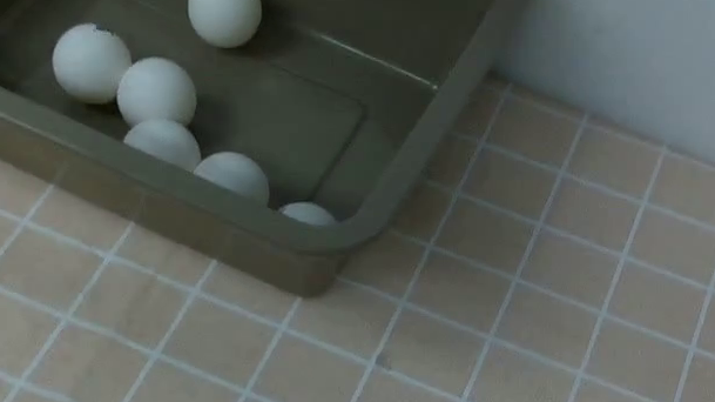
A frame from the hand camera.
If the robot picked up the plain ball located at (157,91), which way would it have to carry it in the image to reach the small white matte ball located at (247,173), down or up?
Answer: down
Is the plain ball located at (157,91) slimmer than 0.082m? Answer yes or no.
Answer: Yes
